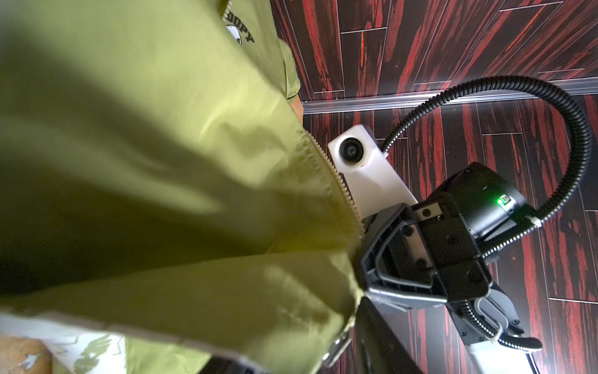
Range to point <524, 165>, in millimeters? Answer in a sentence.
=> I'd estimate 639 mm.
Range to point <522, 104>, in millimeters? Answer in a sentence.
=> I'd estimate 673 mm.
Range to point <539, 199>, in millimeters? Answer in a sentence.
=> I'd estimate 614 mm.
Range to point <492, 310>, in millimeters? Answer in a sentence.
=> I'd estimate 210 mm.
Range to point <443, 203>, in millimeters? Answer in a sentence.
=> I'd estimate 163 mm.
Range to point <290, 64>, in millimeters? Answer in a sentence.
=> I'd estimate 413 mm.
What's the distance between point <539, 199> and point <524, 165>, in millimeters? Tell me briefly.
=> Approximately 102 mm.
